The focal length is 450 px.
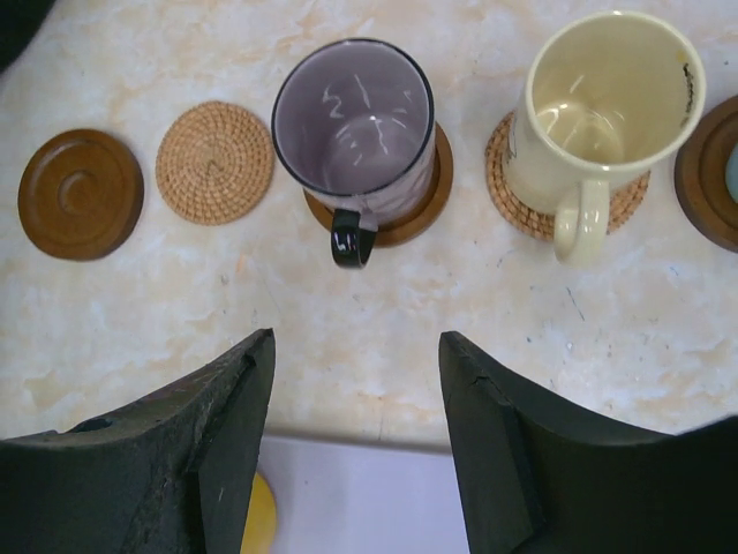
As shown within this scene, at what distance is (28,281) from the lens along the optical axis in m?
0.375

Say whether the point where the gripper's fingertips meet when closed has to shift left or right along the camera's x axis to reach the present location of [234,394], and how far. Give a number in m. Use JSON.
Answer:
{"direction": "left", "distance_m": 0.028}

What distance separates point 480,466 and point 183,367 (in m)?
0.296

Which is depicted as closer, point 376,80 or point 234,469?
point 234,469

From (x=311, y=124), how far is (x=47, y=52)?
0.289 metres

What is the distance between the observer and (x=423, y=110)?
0.834 ft

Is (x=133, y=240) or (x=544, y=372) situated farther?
(x=133, y=240)

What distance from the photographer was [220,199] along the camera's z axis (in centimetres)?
34.7

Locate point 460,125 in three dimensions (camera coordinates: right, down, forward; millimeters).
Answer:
(66, -112, 326)

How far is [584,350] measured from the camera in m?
0.297

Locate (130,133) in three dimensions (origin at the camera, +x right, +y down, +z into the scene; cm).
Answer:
(-19.7, -12.2, 37.1)

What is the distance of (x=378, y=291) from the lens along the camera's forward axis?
0.324 meters

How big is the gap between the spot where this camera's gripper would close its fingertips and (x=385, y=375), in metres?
0.176

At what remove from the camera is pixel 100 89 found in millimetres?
381

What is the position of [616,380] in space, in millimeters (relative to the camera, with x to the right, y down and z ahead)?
(161, 65, 292)

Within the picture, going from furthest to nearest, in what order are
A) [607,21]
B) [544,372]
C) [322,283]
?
[322,283] → [544,372] → [607,21]

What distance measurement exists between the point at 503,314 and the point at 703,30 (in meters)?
0.236

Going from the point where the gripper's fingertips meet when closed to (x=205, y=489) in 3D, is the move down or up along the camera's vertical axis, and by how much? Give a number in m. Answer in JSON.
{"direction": "down", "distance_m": 0.020}

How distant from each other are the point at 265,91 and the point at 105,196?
154mm

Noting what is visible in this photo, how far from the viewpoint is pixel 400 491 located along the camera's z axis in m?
0.306

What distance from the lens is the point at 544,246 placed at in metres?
0.308

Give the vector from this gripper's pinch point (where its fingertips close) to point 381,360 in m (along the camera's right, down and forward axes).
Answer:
(0.012, 0.036, 0.170)

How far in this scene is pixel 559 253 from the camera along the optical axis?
26.9cm

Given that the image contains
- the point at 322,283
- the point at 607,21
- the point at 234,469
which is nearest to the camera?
the point at 234,469

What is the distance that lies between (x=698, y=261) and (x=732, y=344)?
5.6 centimetres

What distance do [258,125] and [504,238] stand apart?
0.203 m

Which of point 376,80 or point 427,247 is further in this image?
point 427,247
